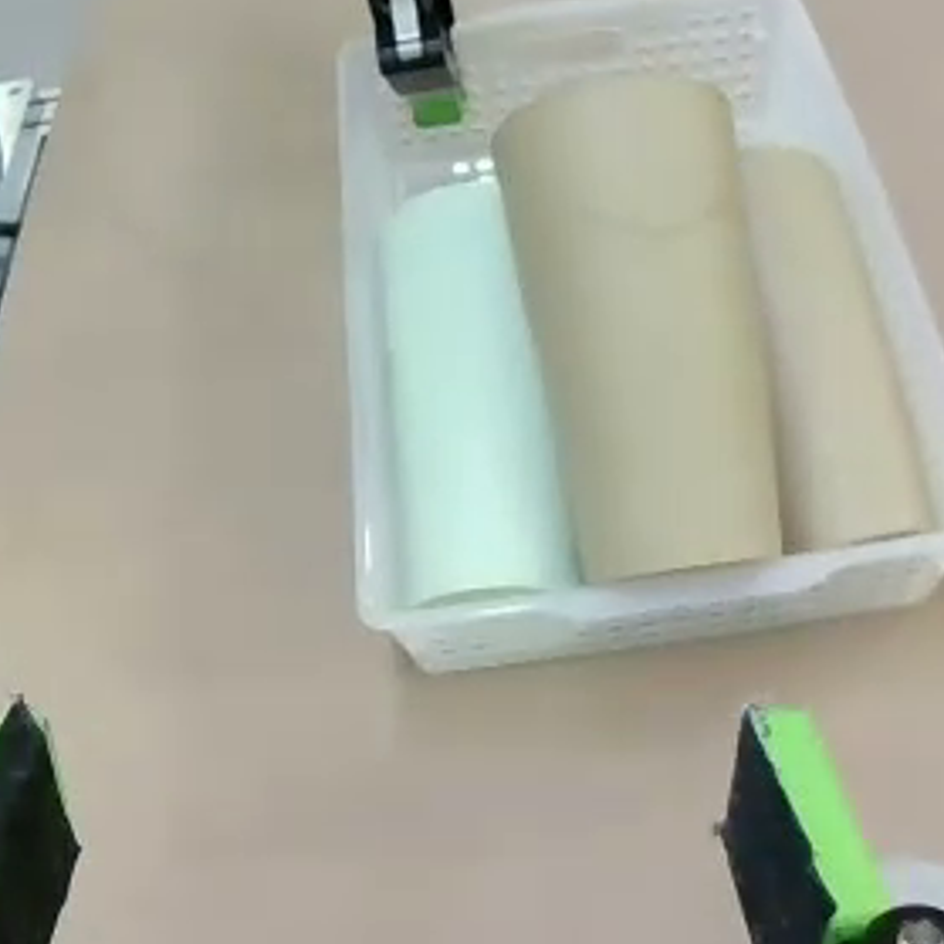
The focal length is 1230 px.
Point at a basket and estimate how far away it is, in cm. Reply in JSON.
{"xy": [749, 38], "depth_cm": 53.8}
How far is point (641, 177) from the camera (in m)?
0.372
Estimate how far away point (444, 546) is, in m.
0.399
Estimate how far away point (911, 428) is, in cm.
40.7
